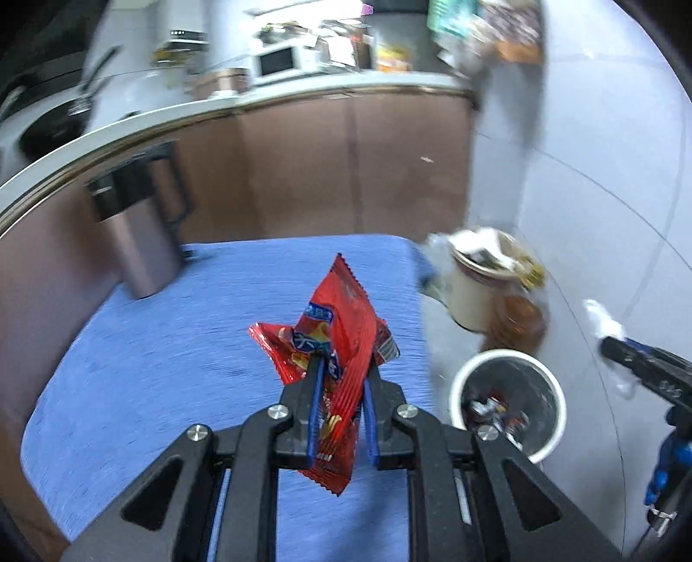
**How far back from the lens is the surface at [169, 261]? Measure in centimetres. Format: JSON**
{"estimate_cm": 40.0}

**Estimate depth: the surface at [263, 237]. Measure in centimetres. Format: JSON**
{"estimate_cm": 117.7}

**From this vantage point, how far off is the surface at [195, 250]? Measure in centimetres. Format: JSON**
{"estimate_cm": 46.3}

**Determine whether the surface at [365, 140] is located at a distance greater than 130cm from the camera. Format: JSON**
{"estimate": false}

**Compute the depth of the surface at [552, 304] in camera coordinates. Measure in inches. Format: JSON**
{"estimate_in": 21.7}

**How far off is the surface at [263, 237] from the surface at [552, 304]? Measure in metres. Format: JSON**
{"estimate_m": 1.160}

